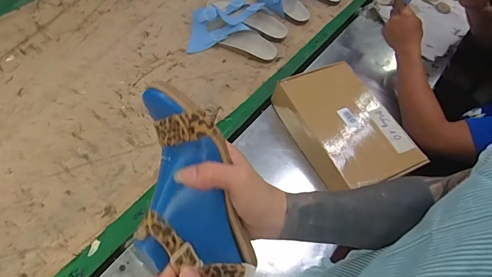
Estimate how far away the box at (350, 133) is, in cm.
78.2
